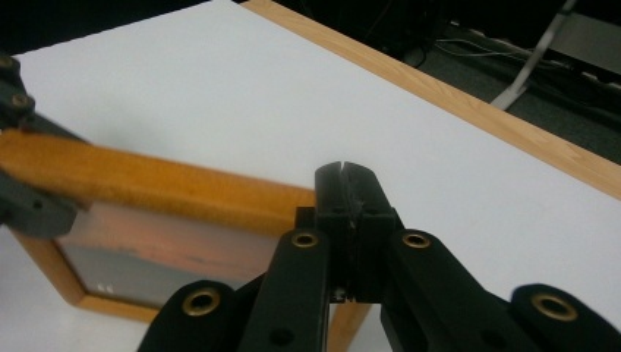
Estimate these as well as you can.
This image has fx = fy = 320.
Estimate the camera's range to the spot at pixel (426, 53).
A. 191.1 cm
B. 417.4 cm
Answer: A. 191.1 cm
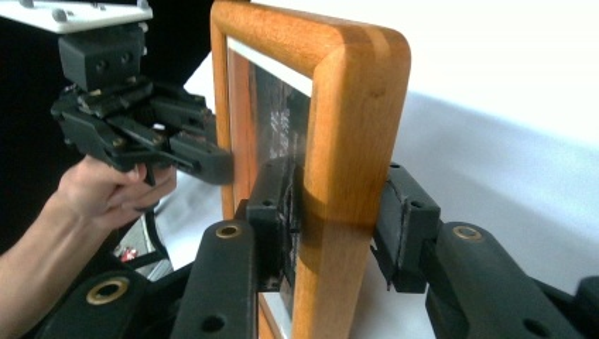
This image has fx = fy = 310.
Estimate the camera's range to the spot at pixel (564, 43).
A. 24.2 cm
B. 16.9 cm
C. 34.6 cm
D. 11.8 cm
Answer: B. 16.9 cm
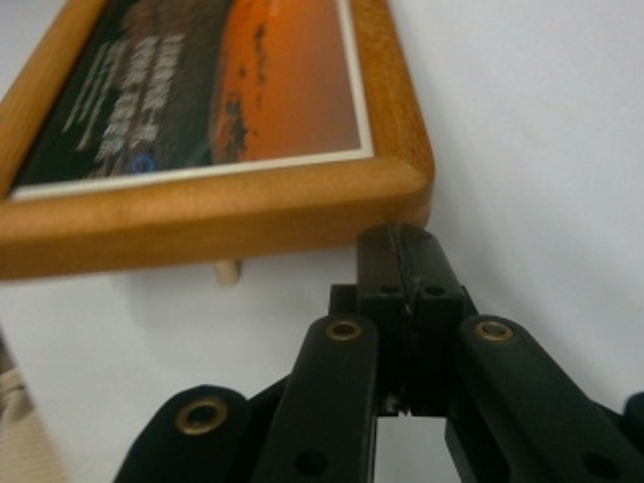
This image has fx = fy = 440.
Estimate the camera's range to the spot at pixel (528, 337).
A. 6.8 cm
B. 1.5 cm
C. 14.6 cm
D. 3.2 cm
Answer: A. 6.8 cm
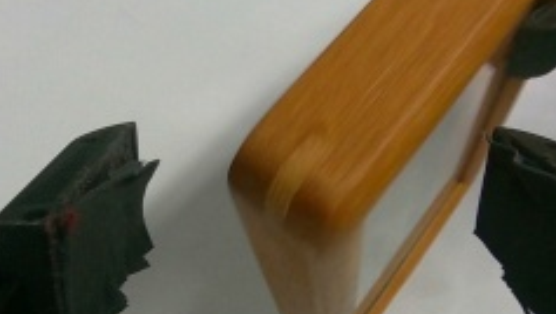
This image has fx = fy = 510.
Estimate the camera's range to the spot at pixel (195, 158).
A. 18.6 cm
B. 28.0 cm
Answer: B. 28.0 cm
